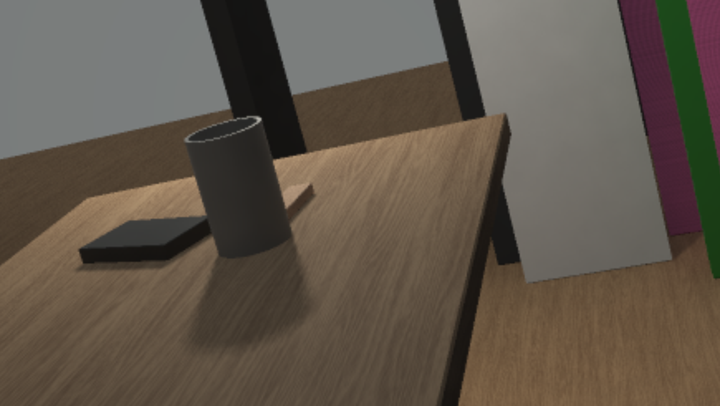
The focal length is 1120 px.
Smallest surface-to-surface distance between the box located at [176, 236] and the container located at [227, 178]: 4.6 cm
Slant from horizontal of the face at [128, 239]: 1°
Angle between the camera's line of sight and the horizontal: 16°
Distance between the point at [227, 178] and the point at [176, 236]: 12.4 cm
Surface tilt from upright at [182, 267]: 90°
